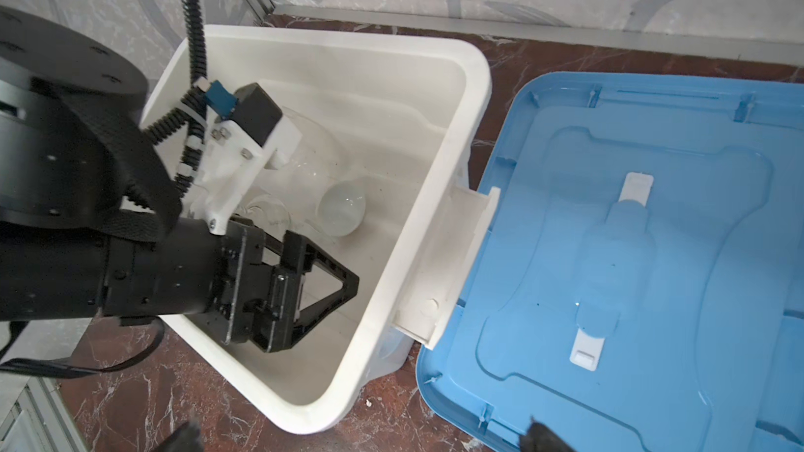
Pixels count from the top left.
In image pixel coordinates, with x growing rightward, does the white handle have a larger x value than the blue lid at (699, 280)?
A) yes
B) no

B

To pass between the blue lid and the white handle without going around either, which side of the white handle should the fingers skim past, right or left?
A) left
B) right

B

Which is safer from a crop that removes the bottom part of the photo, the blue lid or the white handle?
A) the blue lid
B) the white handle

B

